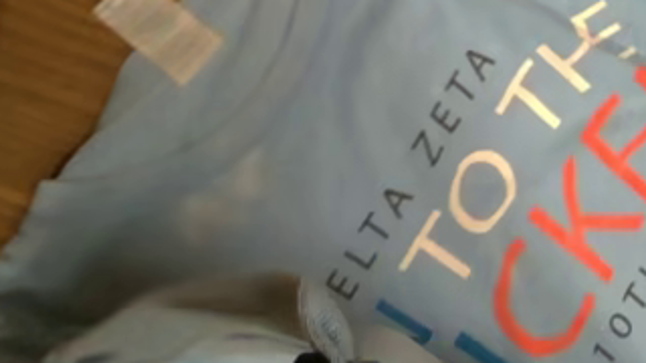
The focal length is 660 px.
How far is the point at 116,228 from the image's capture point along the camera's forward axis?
10.64 inches

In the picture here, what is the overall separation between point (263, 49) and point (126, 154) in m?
0.07

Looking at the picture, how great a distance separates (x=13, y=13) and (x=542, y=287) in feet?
0.87

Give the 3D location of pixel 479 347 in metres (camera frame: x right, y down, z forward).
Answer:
(0.074, 0.079, 0.312)

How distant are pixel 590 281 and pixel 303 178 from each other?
15.3 cm

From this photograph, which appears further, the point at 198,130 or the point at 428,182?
the point at 428,182

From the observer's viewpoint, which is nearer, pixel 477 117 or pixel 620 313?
pixel 477 117

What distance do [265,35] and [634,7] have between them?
0.18 metres

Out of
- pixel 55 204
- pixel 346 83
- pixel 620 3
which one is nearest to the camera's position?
pixel 55 204

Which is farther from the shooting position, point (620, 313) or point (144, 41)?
point (620, 313)

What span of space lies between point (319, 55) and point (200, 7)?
5.4 cm

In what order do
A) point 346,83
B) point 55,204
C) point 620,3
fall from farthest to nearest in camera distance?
point 620,3, point 346,83, point 55,204

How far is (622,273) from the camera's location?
0.32 metres

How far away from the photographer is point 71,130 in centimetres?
27.1

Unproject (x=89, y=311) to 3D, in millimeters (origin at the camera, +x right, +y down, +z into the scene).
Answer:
(-94, 53, 271)

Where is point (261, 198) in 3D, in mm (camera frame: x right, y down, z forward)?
(-26, 7, 283)

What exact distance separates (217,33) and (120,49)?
0.133ft

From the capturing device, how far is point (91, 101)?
0.893 feet

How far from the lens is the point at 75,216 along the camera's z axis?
0.27 metres

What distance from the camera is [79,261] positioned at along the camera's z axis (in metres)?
0.27

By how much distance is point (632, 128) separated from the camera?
1.038 feet

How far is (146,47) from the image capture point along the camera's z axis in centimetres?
26.8

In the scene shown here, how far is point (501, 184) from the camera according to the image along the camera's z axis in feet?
1.00
